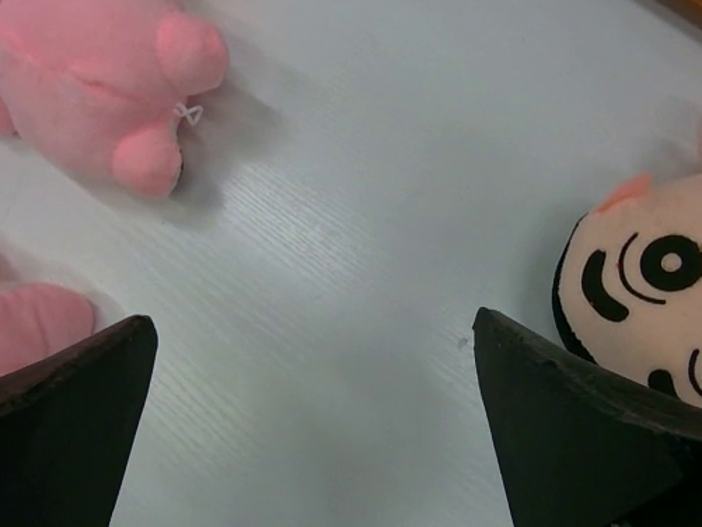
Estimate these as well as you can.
Q1. Is point 381,439 at less than 20 centimeters from the camera?
A1. No

Q2. Can you tell if point 635,374 is more than 9 centimeters away from the camera?
A2. Yes

Q3. how far apart point 381,439 and point 635,374
Measure in cm. Tell me briefly.
A3. The Euclidean distance from point 381,439 to point 635,374 measures 12.4 centimeters.

Q4. What's the length of the vector from point 31,201 to point 474,104 in cm? Tell me briefly.
A4. From point 31,201 to point 474,104 it is 26.8 centimeters.

Q5. Less than 10 centimeters between the lens and point 362,222?
A5. No

Q6. Give me the depth of point 474,104. Measure in cm. Tell me briefly.
A6. Looking through the camera, point 474,104 is about 30.9 centimeters away.

Q7. depth of point 31,201
Measure in cm. Tell me briefly.
A7. From the viewpoint of this photo, point 31,201 is 32.6 centimeters away.

